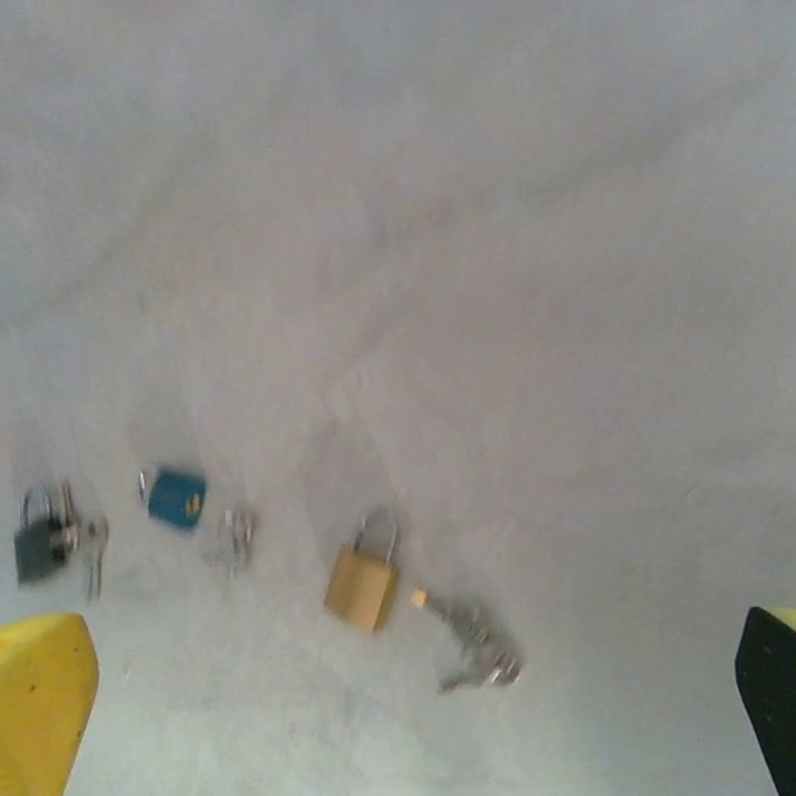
Please compute the straight-line distance between the brass padlock seen at [359, 597] and the small teal padlock seen at [174, 498]. 105 millimetres
How long do you think the brass padlock seen at [359, 597] is? 44 millimetres
How far away does the small teal padlock seen at [174, 498] sit from the point where this was shot? 293 millimetres
At what distance from the camera does the brass padlock seen at [359, 597] appear? 242 millimetres
